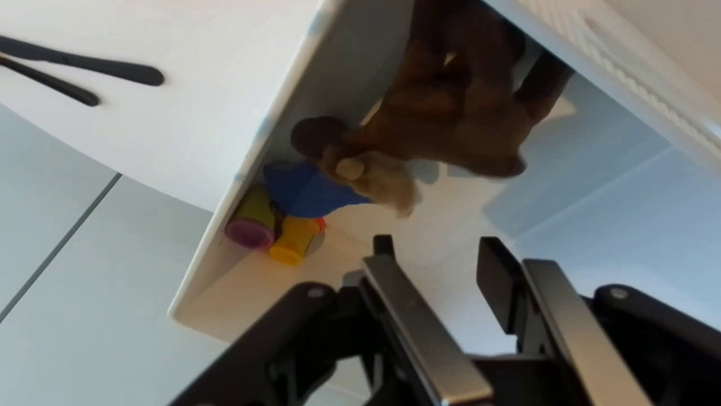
Input: Work out how far the yellow tub @ (294, 239) is from the camera's viewpoint. Tell me briefly.
Output: Approximately 457 mm.
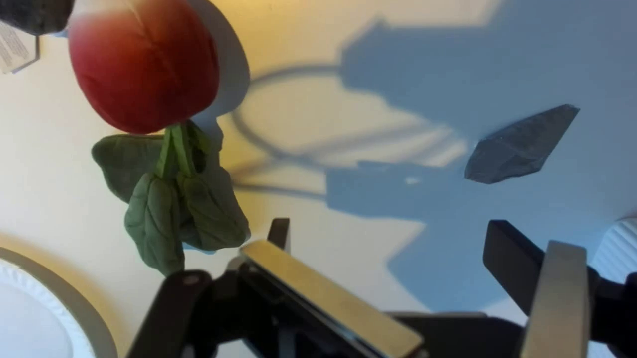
Input: Work out how far the turnip plushie @ (154, 112) is from the camera's viewpoint. Tell me briefly.
Output: Approximately 180 mm.
